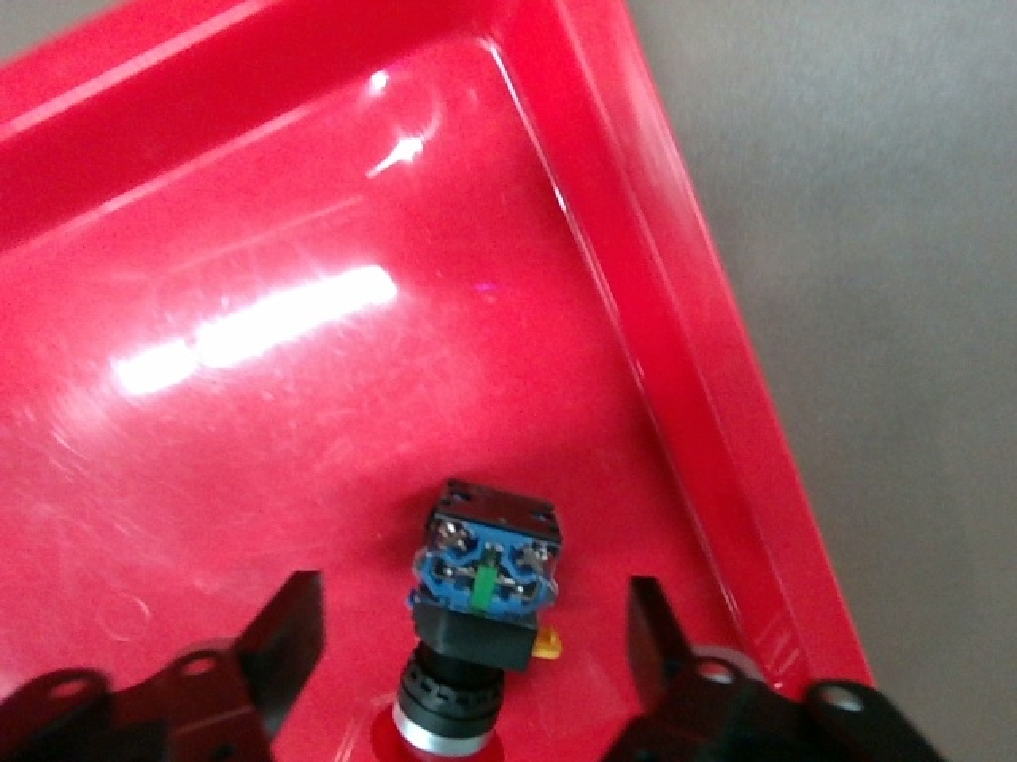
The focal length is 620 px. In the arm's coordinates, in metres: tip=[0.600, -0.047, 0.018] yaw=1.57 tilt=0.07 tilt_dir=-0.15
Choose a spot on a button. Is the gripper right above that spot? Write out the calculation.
Button: pixel (480, 592)
Going straight down, the gripper lands at: (474, 620)
Error right in the image ~ 0.003 m
Error up in the image ~ 0.013 m
Image right, in the arm's axes = (cos(yaw), sin(yaw)) = (cos(1.57), sin(1.57)) = (0.001, 1.000)
Image up, in the arm's axes = (-sin(yaw), cos(yaw)) = (-1.000, 0.001)
Move = error right * image right + error up * image up = 0.003 * (0.001, 1.000) + 0.013 * (-1.000, 0.001) = (-0.013, 0.003) m
New position = tip + move = (0.600, -0.047) + (-0.013, 0.003) = (0.587, -0.044) m
Length of the move = sqrt((-0.013)**2 + 0.003**2) = 0.013 m
Lined up (within 0.02 m)? 0.013 < 0.02, so yes
